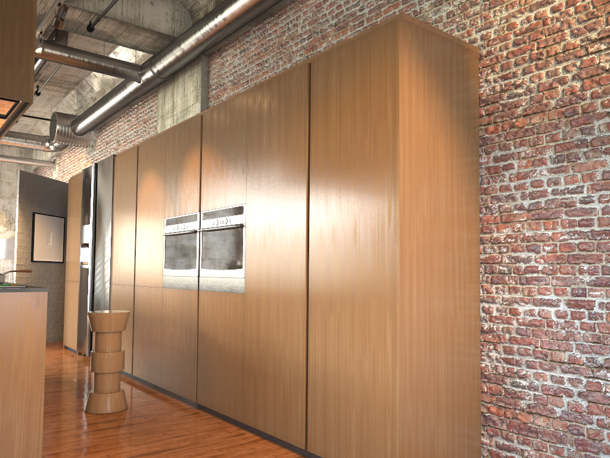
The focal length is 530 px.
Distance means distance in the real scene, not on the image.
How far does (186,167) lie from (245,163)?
120 cm

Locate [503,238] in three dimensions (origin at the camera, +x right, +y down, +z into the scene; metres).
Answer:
(1.40, -0.05, 3.71)

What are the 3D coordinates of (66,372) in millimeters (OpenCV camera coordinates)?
(-3228, 1708, 7144)

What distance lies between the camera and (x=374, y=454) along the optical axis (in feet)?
11.0

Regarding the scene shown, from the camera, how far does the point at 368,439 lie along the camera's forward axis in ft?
11.1

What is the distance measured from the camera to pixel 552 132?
136 inches

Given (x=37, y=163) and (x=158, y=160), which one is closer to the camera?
(x=158, y=160)

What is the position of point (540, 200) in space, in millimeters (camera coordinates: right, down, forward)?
(1566, -301, 3510)

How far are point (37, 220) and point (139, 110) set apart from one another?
279 centimetres

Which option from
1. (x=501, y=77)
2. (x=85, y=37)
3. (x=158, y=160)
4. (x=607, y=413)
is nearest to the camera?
(x=607, y=413)

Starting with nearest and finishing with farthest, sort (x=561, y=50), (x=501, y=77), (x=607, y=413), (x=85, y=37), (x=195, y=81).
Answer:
1. (x=607, y=413)
2. (x=561, y=50)
3. (x=501, y=77)
4. (x=195, y=81)
5. (x=85, y=37)

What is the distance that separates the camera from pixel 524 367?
355 cm

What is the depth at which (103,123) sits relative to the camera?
10.7m

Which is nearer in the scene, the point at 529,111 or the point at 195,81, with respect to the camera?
the point at 529,111

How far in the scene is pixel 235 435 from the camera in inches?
176

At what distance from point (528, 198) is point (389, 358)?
145 cm

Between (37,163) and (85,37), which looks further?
(37,163)

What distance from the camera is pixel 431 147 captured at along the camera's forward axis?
3487mm

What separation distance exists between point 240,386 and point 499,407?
2.14m

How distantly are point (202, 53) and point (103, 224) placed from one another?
112 inches

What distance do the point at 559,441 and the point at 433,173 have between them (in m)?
1.87

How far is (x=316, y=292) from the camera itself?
3871 mm

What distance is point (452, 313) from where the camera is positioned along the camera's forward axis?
3566mm
